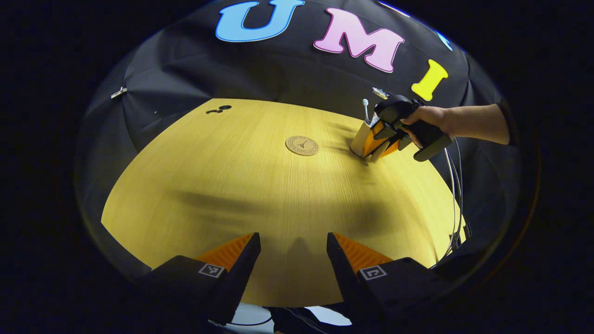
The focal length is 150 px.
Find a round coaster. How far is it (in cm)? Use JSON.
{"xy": [302, 145], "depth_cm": 38.3}
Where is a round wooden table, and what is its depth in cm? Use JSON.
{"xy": [241, 186], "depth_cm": 25.4}
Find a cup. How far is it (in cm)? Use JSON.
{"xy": [359, 139], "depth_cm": 37.9}
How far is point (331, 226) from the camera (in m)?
0.227
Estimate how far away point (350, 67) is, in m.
0.428
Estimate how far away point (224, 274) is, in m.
0.063
